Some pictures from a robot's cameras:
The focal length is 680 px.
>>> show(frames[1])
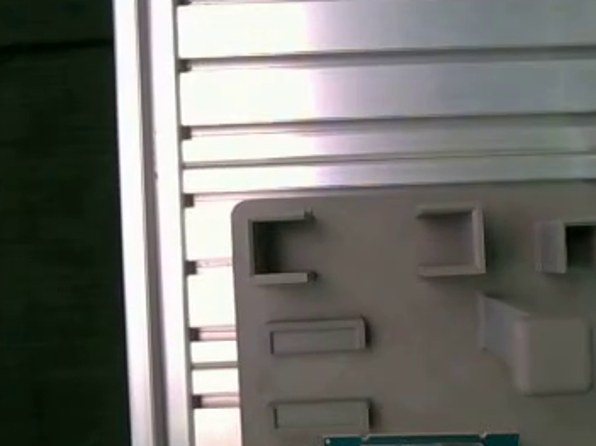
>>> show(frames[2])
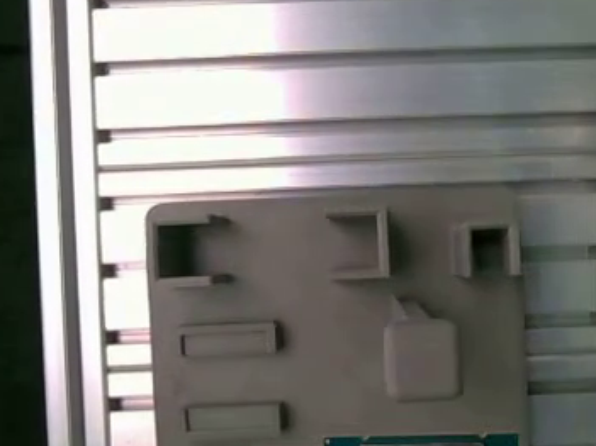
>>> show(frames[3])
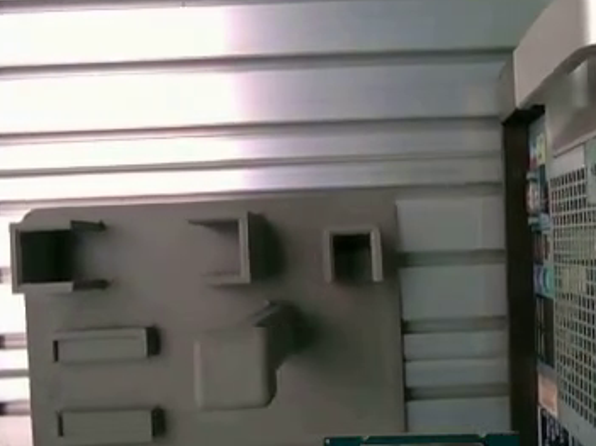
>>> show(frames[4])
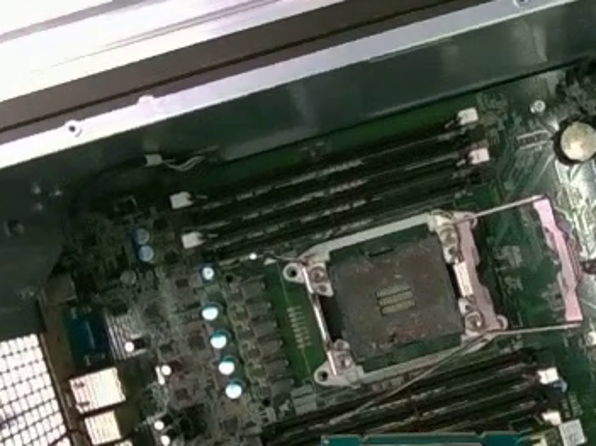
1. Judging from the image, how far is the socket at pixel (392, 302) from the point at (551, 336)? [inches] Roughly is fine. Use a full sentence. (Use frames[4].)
Going straight from the socket at pixel (392, 302) to the point at (551, 336) covers 3 inches.
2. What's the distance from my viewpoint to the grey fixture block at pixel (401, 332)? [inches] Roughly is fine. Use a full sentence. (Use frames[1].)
Along the camera's viewing axis, the grey fixture block at pixel (401, 332) is 15 inches out.
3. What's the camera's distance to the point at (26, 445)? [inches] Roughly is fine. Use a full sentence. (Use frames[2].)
Measured from the camera, the point at (26, 445) is 50 inches away.
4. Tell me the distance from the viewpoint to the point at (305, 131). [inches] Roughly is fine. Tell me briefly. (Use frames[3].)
The depth of the point at (305, 131) is 16 inches.
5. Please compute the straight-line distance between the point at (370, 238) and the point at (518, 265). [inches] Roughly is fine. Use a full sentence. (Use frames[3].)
distance from the point at (370, 238) to the point at (518, 265) is roughly 3 inches
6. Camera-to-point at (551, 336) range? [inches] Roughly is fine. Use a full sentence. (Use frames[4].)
In camera coordinates, the point at (551, 336) has a depth of 13 inches.
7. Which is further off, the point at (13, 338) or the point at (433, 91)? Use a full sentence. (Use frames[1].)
Checking the point at (13, 338) against the point at (433, 91), the farther from the camera turns out to be the point at (13, 338).
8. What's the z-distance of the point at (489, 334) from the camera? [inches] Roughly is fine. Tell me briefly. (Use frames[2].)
The point at (489, 334) sits 15 inches from the camera.
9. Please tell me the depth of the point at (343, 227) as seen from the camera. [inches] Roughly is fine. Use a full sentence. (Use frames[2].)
The estimated depth of the point at (343, 227) from the camera is 15 inches.
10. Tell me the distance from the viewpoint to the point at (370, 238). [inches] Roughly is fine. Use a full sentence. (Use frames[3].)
The camera sees the point at (370, 238) at a depth of 14 inches.
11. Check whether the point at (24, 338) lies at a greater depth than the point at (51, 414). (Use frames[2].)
yep
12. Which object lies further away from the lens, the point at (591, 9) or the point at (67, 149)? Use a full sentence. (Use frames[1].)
As for the point at (591, 9) and the point at (67, 149), the farther away is the point at (67, 149).
